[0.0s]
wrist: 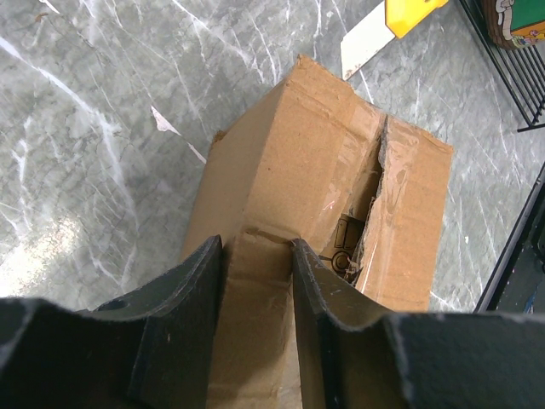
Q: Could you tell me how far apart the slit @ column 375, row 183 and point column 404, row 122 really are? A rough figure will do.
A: 0.04 m.
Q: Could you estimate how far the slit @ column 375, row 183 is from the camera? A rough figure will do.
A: 0.17 m.
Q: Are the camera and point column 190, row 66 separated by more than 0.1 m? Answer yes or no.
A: Yes.
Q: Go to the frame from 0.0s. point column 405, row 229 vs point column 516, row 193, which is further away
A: Point column 516, row 193.
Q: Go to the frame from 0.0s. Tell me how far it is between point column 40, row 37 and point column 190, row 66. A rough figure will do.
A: 0.10 m.
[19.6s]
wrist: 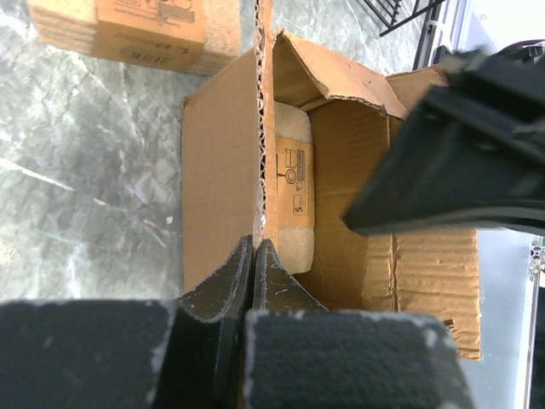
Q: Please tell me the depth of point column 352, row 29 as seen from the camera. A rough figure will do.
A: 0.44 m.
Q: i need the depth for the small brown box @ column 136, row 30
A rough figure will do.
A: 0.23 m.
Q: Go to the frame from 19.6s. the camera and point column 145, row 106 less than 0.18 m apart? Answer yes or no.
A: No.
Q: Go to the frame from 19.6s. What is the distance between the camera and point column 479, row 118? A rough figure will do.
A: 0.14 m.
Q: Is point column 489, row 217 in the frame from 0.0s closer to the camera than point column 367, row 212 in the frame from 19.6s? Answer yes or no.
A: No.
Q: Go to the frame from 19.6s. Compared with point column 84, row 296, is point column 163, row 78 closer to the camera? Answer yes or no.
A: No.
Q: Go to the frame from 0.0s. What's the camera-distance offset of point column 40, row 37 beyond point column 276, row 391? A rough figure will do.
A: 0.08 m.
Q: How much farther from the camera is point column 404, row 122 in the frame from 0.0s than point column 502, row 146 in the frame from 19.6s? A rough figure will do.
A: 0.03 m.
